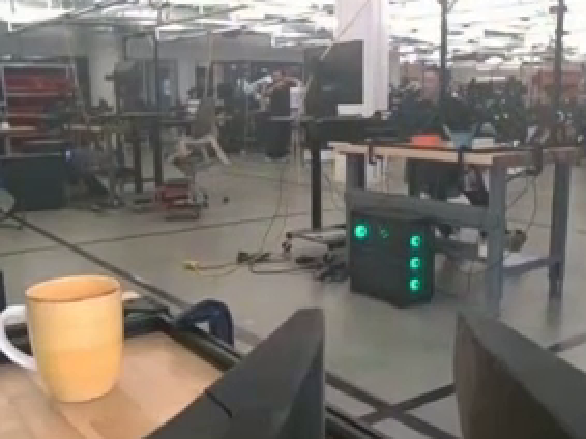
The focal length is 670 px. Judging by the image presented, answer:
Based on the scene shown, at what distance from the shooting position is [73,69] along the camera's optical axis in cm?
535.2

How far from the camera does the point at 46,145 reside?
5364mm

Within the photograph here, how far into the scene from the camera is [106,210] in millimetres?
5383

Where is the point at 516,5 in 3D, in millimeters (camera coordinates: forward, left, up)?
(4663, -1564, 1496)

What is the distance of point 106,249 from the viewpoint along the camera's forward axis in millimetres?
4489

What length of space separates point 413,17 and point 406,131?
4.741 ft

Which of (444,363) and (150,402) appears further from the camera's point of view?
(444,363)

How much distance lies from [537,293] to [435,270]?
59.4cm

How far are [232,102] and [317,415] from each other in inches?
216.52

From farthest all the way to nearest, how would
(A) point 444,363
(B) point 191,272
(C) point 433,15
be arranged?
(C) point 433,15 → (B) point 191,272 → (A) point 444,363

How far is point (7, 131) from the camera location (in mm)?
5130

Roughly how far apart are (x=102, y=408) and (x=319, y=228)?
13.389 ft

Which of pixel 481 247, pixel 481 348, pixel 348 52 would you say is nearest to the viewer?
pixel 481 348

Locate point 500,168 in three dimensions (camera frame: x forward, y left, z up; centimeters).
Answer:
(327.4, -102.0, 24.9)

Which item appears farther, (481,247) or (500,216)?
(481,247)

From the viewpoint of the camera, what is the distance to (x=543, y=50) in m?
4.65

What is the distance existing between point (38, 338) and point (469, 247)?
3.44 meters

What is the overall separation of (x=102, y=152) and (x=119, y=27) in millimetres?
998

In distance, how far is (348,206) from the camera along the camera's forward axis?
3825 mm

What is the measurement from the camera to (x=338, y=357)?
300.0 cm

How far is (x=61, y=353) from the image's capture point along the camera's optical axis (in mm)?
613

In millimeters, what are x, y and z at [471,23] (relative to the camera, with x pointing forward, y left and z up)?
(4737, -1261, 1382)
